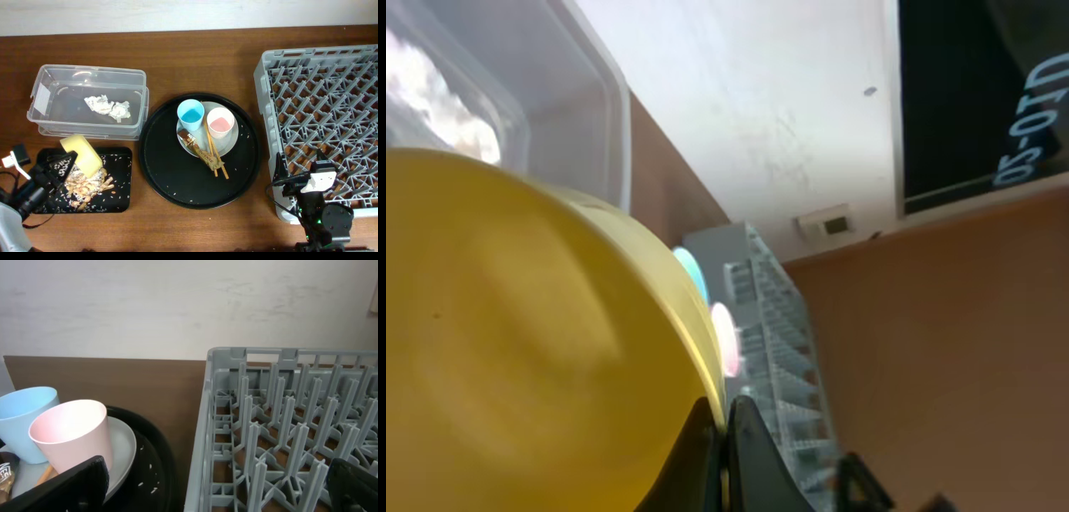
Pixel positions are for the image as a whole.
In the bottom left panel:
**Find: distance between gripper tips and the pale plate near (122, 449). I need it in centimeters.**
26.9 centimeters.

